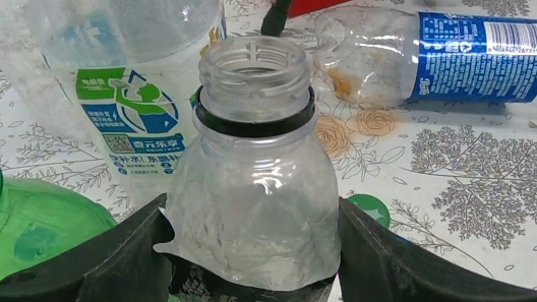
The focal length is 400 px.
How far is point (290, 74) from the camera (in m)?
0.100
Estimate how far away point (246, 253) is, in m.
0.107
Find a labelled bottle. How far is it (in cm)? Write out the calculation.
Pixel: (386, 58)
Endpoints: (453, 101), (457, 15)
Span in pixels = sqrt((457 - 453)**2 + (101 - 15)**2) = 86 px
Real span ~ 5.4 cm
Depth = focal length * real span / span in pixels = 400 * 5.4 / 86 = 25.1 cm
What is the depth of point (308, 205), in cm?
11.1
